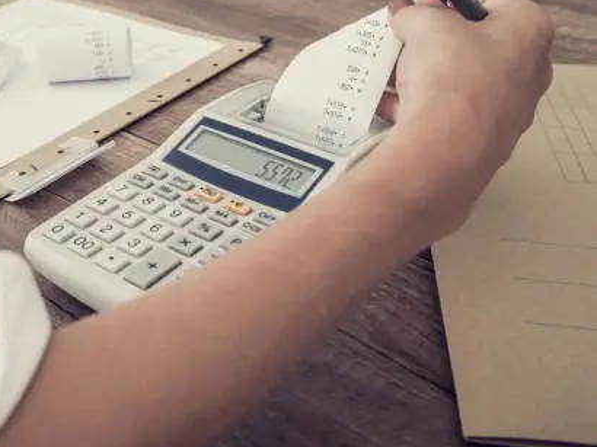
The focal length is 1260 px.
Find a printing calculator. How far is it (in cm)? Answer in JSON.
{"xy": [182, 203], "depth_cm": 71.0}
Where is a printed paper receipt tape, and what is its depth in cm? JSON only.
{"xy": [337, 85], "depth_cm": 73.0}
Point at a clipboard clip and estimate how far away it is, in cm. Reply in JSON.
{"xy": [54, 171], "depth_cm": 77.6}
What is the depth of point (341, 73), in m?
0.731
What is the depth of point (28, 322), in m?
0.545
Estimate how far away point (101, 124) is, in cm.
84.0
